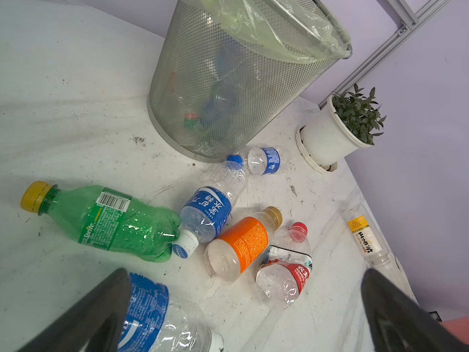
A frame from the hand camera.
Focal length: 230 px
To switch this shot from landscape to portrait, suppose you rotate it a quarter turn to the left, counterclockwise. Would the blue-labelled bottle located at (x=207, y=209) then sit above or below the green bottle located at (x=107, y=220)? above
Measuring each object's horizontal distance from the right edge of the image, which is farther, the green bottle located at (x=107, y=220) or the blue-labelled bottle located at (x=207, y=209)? the green bottle
